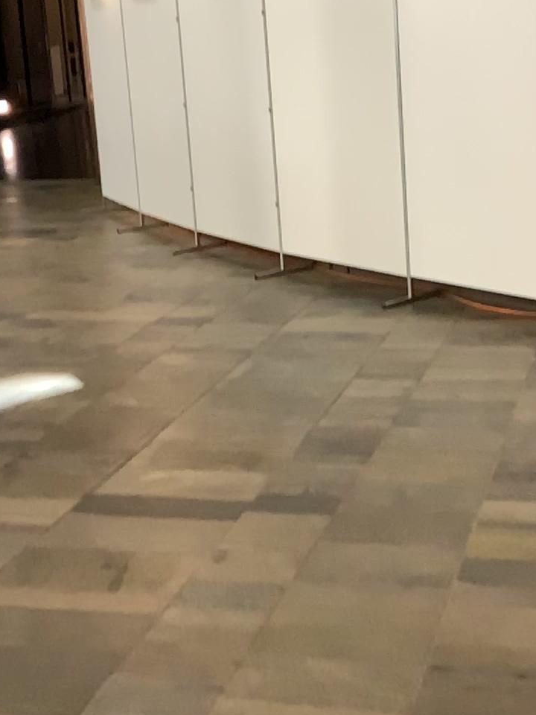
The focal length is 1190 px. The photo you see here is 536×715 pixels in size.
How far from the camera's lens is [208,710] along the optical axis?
2870 mm

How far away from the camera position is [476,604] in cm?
324

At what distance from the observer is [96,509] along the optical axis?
4067mm

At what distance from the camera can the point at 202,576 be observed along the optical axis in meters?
3.53

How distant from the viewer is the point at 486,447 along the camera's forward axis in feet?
14.1

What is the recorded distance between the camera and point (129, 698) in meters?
2.95
